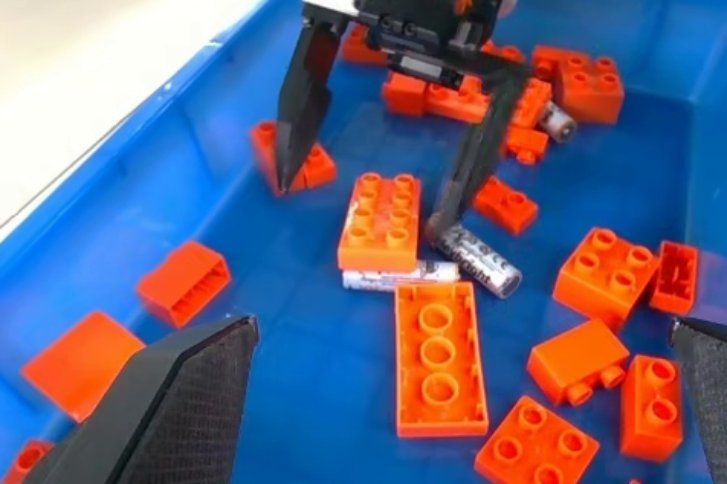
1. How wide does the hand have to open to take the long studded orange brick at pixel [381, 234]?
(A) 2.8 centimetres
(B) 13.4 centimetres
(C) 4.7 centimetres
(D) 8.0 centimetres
(A) 2.8 centimetres
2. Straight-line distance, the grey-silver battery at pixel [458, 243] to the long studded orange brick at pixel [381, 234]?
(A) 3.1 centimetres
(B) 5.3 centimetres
(A) 3.1 centimetres
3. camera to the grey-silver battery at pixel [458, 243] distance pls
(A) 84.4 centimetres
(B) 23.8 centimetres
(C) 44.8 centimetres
(B) 23.8 centimetres
